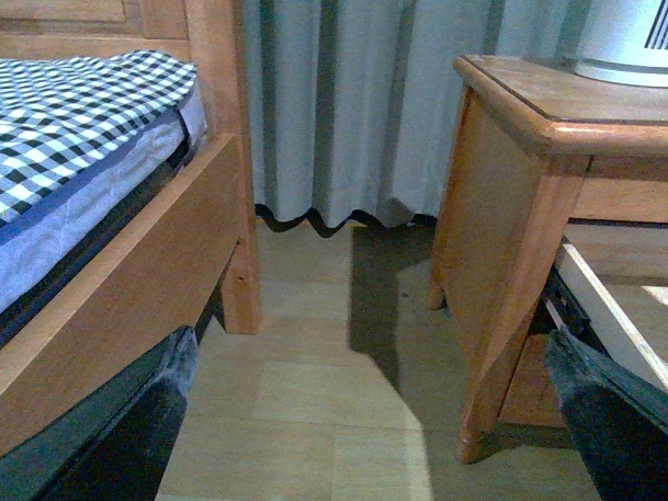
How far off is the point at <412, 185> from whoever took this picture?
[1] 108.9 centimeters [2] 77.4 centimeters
1

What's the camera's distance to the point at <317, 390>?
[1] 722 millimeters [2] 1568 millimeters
1

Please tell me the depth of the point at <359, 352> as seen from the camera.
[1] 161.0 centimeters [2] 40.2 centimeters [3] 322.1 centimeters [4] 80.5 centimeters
4

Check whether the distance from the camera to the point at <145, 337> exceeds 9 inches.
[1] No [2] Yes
2

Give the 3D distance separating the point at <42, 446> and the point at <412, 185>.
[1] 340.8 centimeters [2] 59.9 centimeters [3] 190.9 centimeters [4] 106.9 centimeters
4

